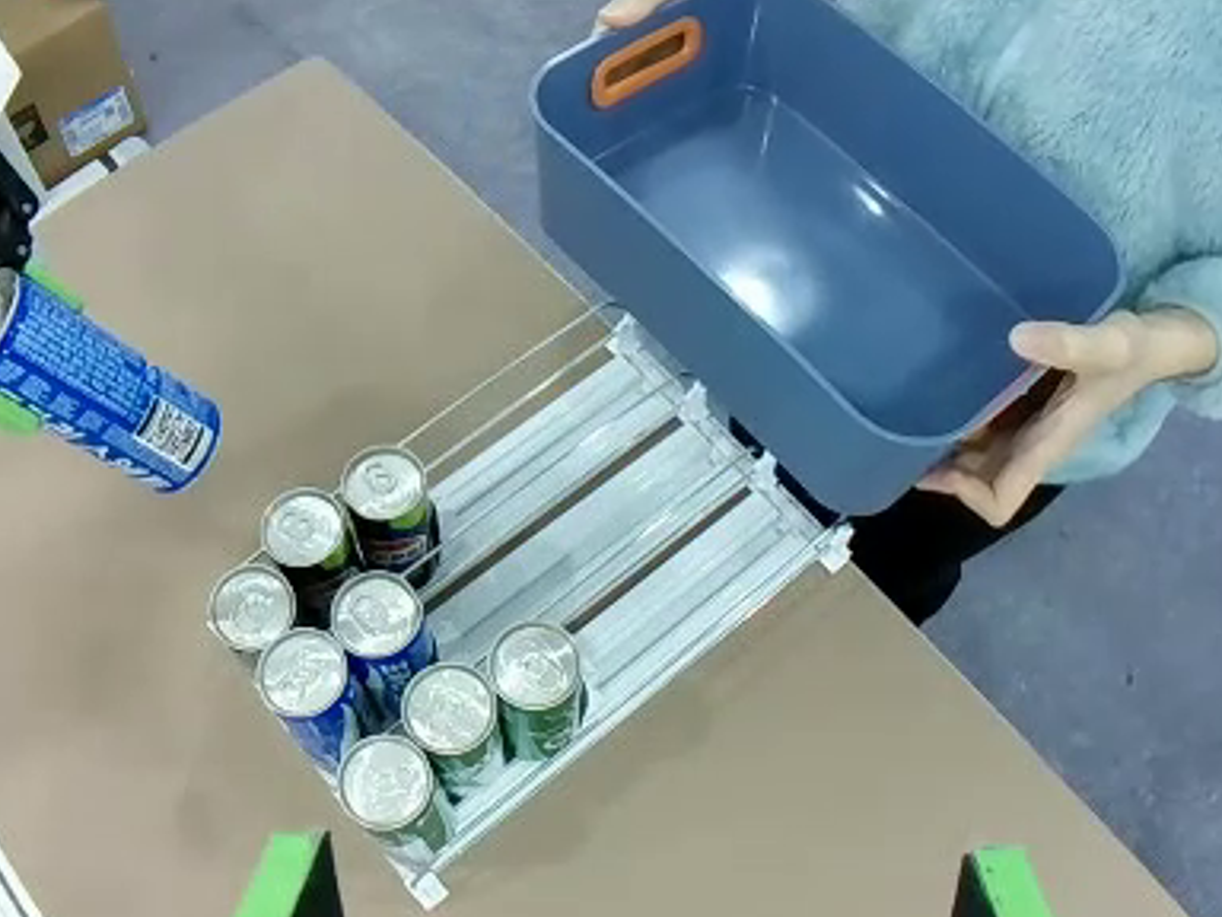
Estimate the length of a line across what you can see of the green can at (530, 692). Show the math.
True span: about 4.7 cm
Opposite edges: (498, 699), (582, 682)
Span in pixels = sqrt((582 - 498)^2 + (699 - 682)^2) = 86 px
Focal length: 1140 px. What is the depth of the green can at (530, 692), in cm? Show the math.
Depth = focal length * true span / span in pixels = 1140 * 4.7 / 86 = 62.3 cm
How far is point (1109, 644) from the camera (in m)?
1.780
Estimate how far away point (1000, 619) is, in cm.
178.8
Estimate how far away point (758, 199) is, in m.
0.680
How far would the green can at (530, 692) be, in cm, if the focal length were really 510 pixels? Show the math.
Depth = focal length * true span / span in pixels = 510 * 4.7 / 86 = 27.9 cm
